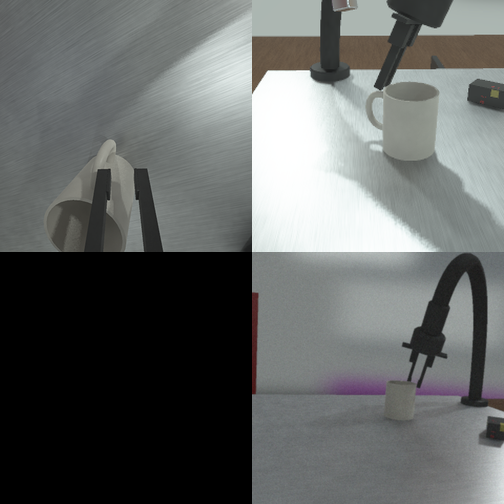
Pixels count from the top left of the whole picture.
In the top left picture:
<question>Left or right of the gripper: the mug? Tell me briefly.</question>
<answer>Hmm, left.</answer>
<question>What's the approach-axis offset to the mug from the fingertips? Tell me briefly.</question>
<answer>Close to 0.3 in.</answer>
